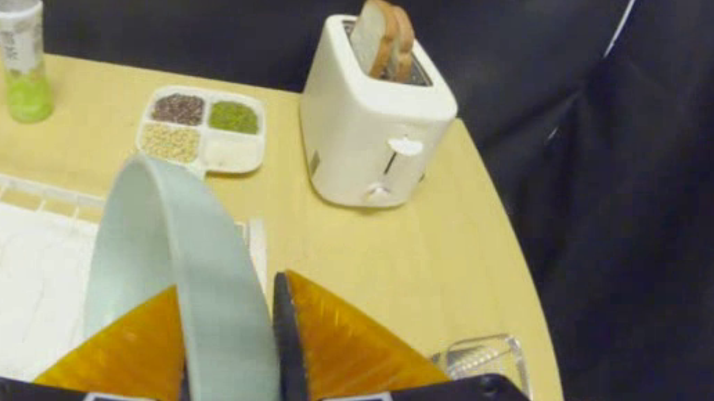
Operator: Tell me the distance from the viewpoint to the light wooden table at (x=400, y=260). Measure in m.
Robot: Roughly 0.481 m
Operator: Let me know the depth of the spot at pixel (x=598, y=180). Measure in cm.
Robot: Roughly 81.3 cm
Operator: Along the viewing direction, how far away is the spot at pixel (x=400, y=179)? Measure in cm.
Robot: Roughly 49.1 cm
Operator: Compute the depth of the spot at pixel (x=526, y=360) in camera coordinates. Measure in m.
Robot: Roughly 0.416 m
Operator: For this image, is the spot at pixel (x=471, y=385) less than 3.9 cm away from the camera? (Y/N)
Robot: N
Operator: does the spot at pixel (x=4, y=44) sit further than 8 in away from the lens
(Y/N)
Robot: Y
